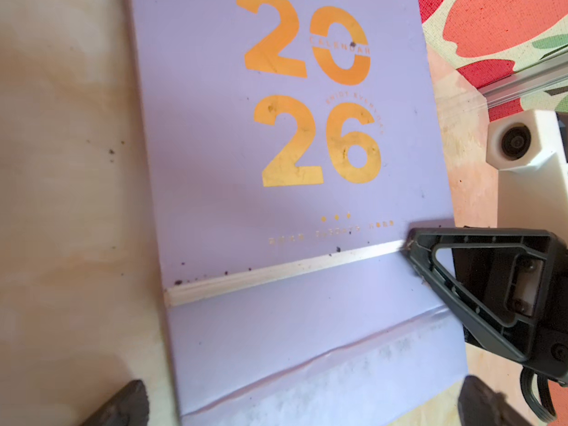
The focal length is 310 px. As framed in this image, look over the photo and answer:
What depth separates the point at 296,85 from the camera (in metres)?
0.14

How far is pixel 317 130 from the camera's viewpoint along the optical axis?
139 millimetres

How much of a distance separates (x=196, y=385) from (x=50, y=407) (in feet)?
0.12

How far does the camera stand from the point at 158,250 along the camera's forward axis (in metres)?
0.10

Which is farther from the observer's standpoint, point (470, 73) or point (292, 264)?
point (470, 73)

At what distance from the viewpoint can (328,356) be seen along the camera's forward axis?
0.416ft

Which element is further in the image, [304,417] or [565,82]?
[565,82]

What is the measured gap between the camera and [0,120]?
86mm

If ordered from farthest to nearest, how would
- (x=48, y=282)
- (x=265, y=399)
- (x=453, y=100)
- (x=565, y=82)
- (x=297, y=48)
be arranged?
(x=565, y=82) > (x=453, y=100) > (x=297, y=48) > (x=265, y=399) > (x=48, y=282)

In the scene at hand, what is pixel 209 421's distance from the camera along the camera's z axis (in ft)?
0.34

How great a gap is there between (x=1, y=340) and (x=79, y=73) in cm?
7.4

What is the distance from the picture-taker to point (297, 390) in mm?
118

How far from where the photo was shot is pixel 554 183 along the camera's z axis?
15.6 cm

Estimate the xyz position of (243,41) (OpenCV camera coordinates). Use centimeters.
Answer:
(-1.6, -6.4, 12.5)

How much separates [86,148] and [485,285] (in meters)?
0.18

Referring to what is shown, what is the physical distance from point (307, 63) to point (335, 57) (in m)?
0.02

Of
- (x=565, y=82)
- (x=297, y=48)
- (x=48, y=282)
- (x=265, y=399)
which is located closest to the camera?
(x=48, y=282)

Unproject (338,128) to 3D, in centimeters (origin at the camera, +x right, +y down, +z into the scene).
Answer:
(2.6, -3.8, 14.6)

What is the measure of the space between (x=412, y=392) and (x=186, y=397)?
0.11 meters

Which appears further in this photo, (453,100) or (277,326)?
(453,100)

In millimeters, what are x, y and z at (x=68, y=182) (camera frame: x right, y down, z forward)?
(-63, -8, 94)

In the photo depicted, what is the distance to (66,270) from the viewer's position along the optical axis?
9.1 centimetres

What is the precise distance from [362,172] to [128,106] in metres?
0.10
